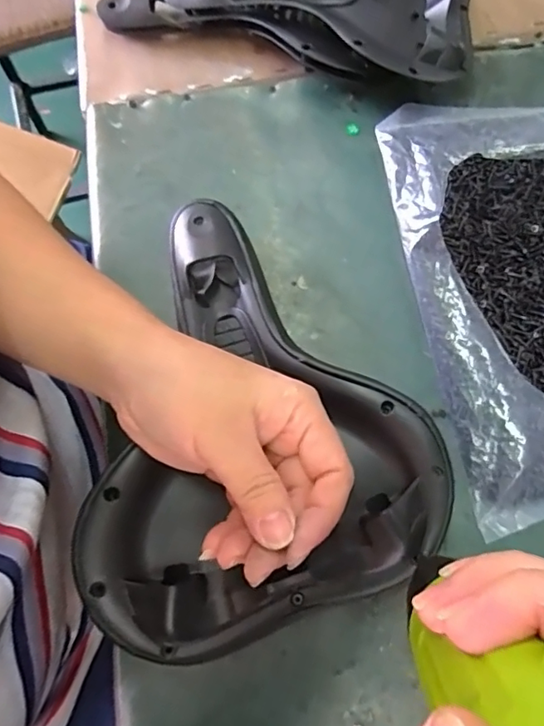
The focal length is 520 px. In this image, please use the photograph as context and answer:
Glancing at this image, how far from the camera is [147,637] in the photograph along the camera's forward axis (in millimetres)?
278

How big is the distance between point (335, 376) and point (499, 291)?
0.464 ft

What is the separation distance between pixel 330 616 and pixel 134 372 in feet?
0.63

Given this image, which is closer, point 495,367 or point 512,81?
point 495,367

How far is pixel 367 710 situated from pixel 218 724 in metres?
0.09

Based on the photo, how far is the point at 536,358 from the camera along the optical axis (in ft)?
1.07

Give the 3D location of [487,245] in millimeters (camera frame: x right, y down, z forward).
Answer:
(152, -84, 344)

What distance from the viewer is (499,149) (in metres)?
0.35

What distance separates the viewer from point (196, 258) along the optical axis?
1.108 feet

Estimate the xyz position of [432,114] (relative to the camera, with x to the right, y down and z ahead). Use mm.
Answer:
(126, -198, 383)

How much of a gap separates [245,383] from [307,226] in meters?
0.18

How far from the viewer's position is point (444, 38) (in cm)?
34.9

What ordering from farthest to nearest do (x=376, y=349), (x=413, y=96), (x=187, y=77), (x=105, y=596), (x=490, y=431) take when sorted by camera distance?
1. (x=187, y=77)
2. (x=413, y=96)
3. (x=376, y=349)
4. (x=490, y=431)
5. (x=105, y=596)

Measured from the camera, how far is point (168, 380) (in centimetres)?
24.4

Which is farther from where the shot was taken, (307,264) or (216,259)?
(307,264)

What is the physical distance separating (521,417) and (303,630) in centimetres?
18.6

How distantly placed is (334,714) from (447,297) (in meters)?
0.26

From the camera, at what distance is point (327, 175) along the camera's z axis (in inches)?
15.38

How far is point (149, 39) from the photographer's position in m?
0.44

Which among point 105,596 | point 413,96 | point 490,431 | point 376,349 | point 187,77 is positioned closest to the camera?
point 105,596

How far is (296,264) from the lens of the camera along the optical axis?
375 millimetres

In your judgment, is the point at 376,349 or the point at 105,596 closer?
the point at 105,596

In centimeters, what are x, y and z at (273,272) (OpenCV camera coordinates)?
(0.3, -6.7, 37.5)
